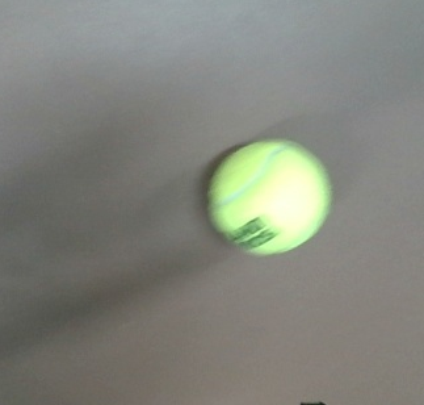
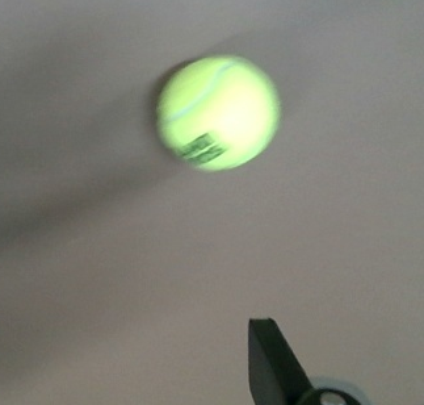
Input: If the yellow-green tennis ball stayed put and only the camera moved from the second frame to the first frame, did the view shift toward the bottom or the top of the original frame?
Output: the top
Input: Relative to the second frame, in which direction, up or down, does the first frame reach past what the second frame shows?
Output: up
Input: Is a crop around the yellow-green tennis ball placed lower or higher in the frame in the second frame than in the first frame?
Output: higher
